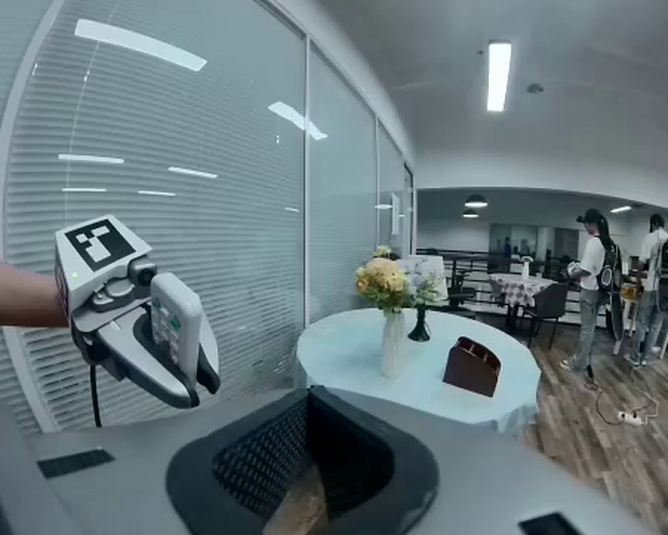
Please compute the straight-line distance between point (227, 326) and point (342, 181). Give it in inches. 45
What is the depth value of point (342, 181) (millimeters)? 1440
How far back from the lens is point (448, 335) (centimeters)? 98
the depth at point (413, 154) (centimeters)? 355
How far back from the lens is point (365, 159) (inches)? 69
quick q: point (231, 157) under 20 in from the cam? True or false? false
